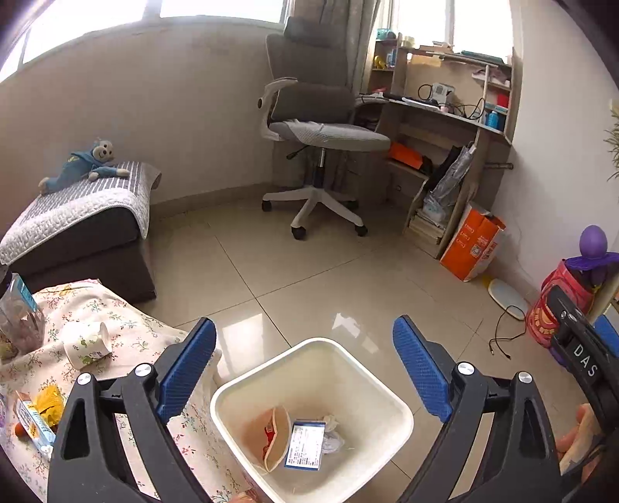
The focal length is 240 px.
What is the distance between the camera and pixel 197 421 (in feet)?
0.856

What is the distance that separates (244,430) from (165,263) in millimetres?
742

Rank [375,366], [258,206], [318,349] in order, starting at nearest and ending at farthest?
[318,349]
[375,366]
[258,206]

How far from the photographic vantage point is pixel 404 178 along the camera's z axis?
147.0 centimetres

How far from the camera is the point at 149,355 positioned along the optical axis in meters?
0.292

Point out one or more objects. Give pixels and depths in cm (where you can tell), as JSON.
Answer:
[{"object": "wall", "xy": [174, 115], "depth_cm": 88.2}, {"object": "windows", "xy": [217, 3]}]

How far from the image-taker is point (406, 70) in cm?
116.1

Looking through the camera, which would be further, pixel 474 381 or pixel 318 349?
pixel 318 349

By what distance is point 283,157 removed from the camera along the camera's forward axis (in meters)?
1.297

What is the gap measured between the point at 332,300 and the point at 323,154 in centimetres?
72.8

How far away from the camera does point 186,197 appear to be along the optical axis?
45.90 inches

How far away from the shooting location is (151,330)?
13.44 inches

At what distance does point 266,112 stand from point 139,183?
27.15 inches

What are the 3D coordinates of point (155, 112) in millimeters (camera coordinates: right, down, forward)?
(-706, -682, 814)

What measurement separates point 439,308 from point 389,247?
1.367 ft

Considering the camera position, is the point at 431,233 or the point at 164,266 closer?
the point at 164,266

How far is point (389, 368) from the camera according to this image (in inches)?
23.68

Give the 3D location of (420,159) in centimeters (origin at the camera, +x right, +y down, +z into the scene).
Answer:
(66.6, -55.7, 118.3)
